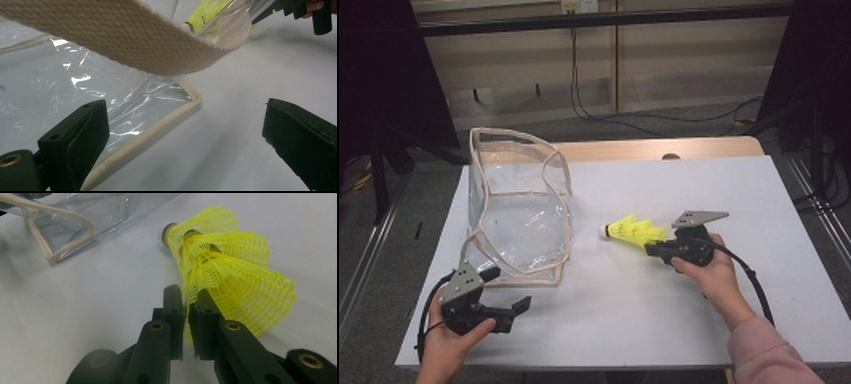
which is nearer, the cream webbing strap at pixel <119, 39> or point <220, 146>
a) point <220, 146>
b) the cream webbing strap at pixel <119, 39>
b)
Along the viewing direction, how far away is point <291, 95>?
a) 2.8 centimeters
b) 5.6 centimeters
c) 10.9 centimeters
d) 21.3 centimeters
d)
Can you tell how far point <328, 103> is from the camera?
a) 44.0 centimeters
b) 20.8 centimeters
b)
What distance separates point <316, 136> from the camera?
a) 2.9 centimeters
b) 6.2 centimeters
b)
